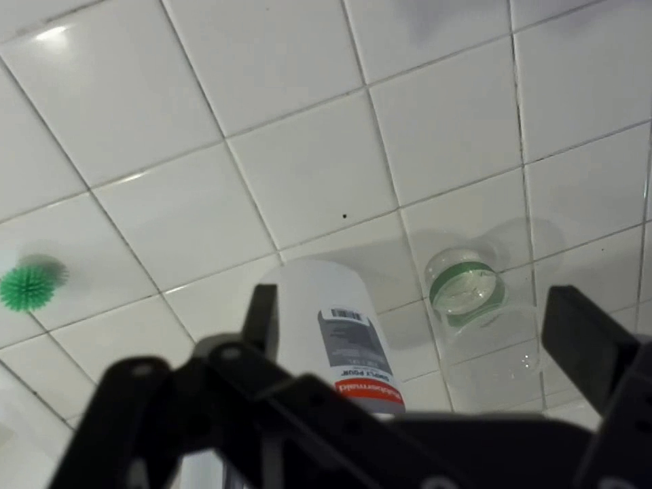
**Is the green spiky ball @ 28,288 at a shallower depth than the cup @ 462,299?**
yes

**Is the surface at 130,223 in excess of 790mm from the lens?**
no

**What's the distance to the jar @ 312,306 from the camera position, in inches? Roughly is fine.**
The jar @ 312,306 has a depth from the camera of 15in.

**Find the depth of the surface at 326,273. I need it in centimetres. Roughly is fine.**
The surface at 326,273 has a depth from the camera of 43cm.

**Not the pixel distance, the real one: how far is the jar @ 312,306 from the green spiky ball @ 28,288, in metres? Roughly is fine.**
From the jar @ 312,306 to the green spiky ball @ 28,288 it is 0.23m.

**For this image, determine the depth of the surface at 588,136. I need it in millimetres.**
Seen from the camera, the surface at 588,136 lies at a depth of 418mm.

